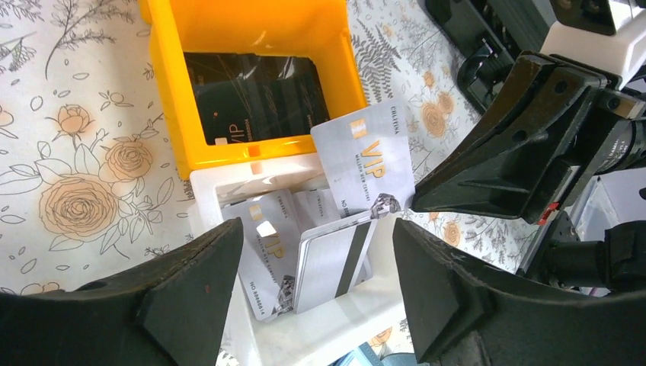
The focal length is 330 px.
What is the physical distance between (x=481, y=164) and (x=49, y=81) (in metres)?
0.28

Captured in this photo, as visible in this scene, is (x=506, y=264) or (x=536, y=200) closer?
(x=536, y=200)

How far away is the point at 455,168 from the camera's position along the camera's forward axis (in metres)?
0.22

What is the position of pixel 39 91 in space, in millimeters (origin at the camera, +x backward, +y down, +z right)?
(-200, -59, -176)

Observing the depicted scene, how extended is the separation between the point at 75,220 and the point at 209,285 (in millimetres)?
147

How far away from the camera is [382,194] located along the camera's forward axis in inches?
8.46

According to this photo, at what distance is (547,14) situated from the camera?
0.39 meters

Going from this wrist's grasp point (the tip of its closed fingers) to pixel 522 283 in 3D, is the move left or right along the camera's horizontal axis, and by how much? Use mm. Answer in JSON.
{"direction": "right", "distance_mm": 50}

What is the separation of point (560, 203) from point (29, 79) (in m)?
0.35

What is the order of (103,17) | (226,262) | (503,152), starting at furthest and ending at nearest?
(103,17) > (503,152) > (226,262)

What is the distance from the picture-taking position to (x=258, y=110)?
264mm

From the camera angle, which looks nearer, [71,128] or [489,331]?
[489,331]

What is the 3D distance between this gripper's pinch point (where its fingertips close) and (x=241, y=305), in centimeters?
5.8

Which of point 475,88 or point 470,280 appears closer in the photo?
point 470,280

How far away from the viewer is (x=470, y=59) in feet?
1.44

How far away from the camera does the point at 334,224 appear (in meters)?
0.21

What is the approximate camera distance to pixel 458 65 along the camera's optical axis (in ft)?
1.52

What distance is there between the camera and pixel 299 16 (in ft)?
0.82

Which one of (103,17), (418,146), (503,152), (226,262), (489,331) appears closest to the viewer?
(489,331)

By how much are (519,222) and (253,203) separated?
0.40 metres

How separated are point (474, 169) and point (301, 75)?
169 mm

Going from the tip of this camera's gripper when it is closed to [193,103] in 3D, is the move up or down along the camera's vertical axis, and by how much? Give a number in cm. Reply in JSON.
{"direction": "up", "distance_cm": 6.2}

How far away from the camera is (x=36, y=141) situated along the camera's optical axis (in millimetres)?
194

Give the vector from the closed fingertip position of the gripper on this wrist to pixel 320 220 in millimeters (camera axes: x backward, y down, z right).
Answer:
(-126, 10, -1)

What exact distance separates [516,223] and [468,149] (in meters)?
0.31

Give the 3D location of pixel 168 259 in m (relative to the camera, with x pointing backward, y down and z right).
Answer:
(-0.094, 0.021, -0.045)

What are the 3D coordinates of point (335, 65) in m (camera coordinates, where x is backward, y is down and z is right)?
(-0.294, -0.109, 0.010)
